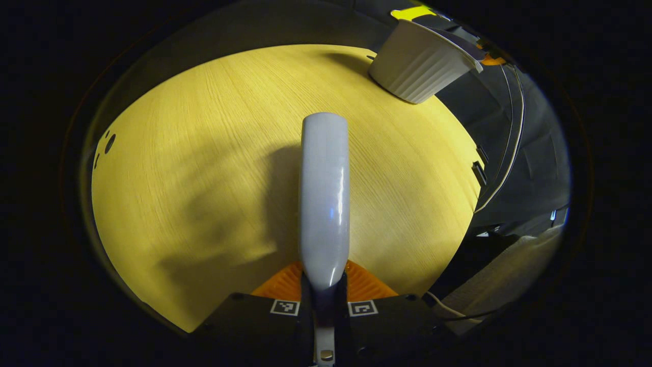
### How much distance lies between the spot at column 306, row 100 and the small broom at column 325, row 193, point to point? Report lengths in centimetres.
17.0 cm

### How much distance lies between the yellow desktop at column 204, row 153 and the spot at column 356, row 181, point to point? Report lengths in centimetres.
18.0 cm

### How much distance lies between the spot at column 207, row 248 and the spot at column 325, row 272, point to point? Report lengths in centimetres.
12.9 cm

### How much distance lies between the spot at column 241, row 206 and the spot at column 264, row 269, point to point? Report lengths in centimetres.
7.7 cm

